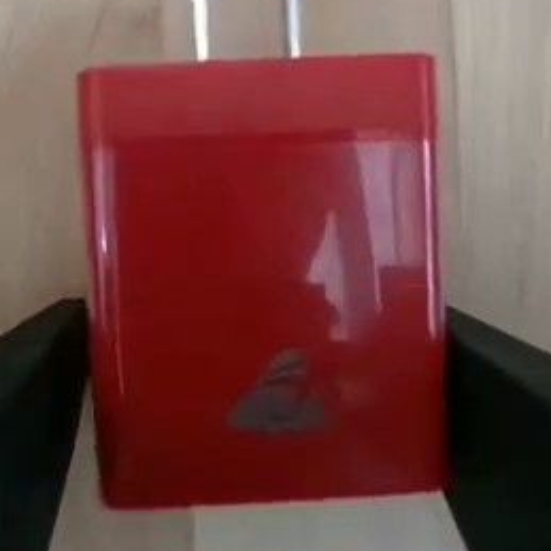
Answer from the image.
Input: For a two-finger grasp, how wide is the red block (mm)? No need to be exact. Spell it out.
Output: Forty-one millimetres.
